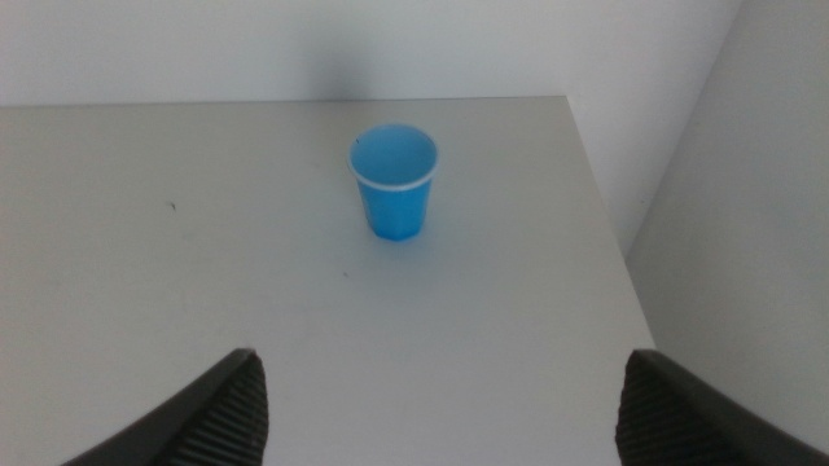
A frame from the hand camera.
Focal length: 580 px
Q1. Which direction and how far sideways to align the fingertips with the cup at 393,157? Measure in cm.
A1. Left by 2.6 centimeters.

Q2. How much approach distance remains between the fingertips and the cup at 393,157? Measure in cm.
A2. 37.1 centimeters.

